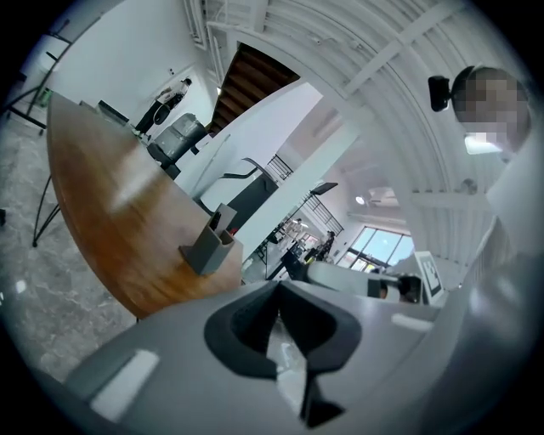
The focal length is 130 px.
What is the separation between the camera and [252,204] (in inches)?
57.97

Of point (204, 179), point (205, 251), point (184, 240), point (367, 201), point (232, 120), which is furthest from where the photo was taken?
point (367, 201)

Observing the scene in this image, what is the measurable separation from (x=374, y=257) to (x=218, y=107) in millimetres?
8506

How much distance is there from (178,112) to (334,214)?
28.988ft

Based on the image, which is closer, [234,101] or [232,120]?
[234,101]

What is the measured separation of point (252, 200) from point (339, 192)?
23.628ft

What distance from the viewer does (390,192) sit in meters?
4.46

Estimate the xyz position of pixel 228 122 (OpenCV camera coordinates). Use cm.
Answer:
(-105.0, -218.5, 246.9)

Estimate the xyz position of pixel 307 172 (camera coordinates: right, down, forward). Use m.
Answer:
(0.307, -0.420, 1.126)

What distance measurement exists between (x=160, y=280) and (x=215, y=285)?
0.442ft

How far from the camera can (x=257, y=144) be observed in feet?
6.89

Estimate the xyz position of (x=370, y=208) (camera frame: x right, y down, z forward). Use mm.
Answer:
(5527, -516, 6370)

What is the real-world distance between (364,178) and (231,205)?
642.4cm

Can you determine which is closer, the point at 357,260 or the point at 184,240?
the point at 184,240

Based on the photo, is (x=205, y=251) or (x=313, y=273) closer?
(x=313, y=273)

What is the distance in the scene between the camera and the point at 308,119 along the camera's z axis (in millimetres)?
4621

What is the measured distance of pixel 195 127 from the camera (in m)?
1.83

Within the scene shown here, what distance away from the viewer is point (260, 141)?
205.6 cm

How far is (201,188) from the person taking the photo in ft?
4.86

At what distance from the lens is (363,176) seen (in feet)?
17.17

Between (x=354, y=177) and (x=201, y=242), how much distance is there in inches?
287.06

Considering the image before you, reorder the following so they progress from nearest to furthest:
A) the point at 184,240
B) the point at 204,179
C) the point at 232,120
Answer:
the point at 184,240 < the point at 204,179 < the point at 232,120

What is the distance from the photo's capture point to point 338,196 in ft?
23.99
